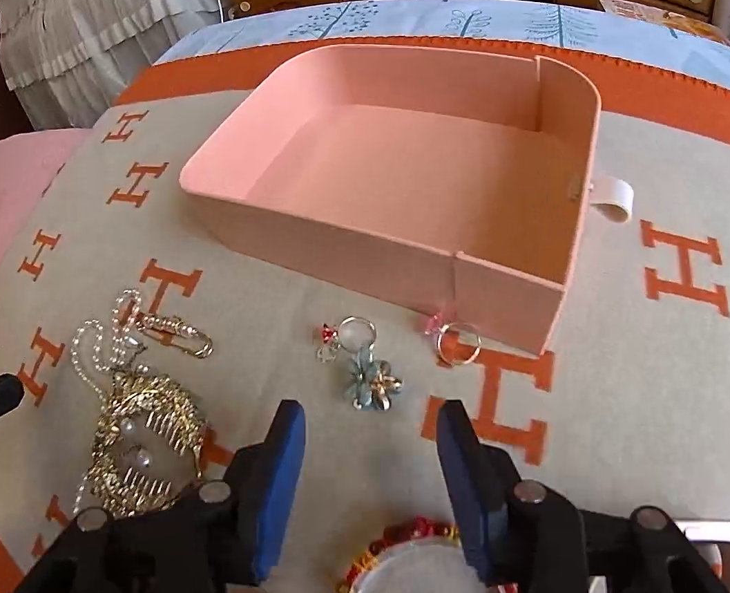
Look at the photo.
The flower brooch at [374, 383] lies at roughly 160 mm from the camera.
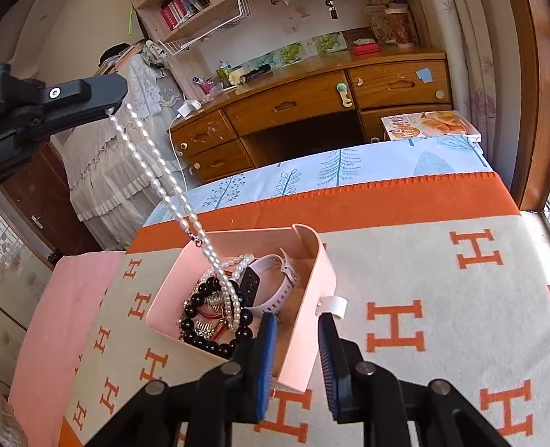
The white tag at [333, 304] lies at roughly 173 mm from the camera.
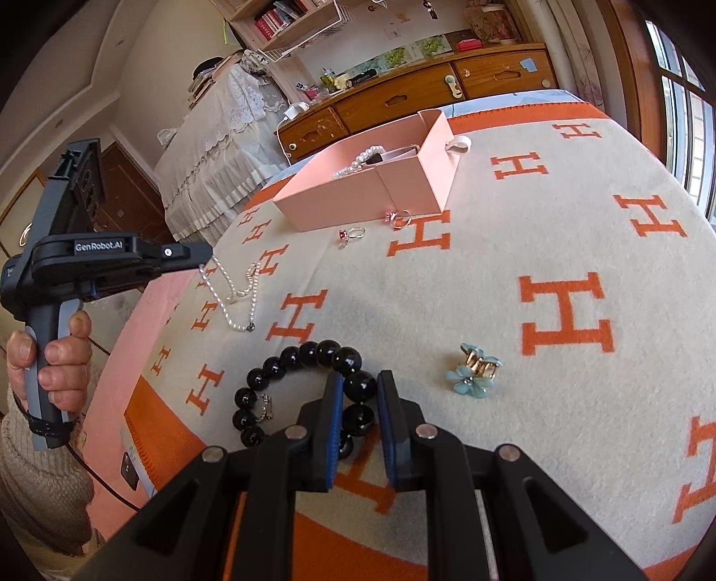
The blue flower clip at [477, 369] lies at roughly 99 mm from the camera.
